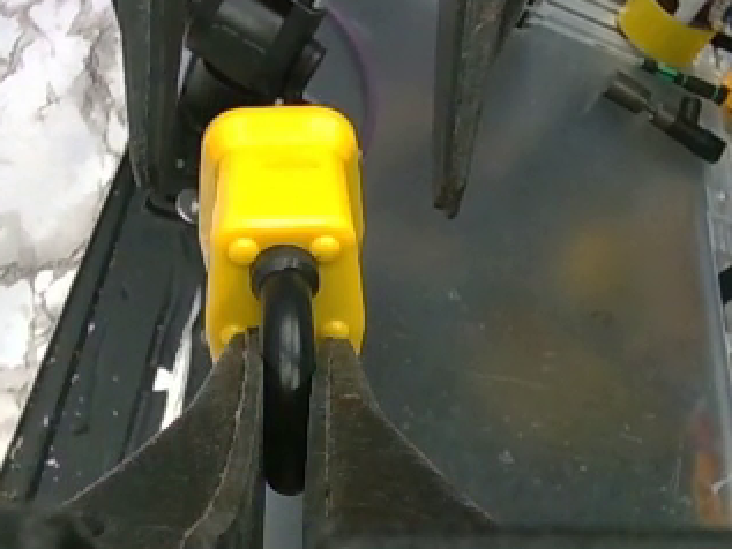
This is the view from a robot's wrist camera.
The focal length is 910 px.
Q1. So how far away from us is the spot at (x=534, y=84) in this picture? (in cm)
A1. roughly 84.6 centimetres

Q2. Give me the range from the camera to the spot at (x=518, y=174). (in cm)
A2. roughly 77.5 centimetres

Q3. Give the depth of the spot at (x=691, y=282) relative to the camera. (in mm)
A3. roughly 795 millimetres

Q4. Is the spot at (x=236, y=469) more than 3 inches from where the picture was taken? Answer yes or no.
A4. yes

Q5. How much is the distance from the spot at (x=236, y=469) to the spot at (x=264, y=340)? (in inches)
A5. roughly 1.6 inches

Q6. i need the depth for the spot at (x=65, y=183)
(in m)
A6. roughly 0.596 metres

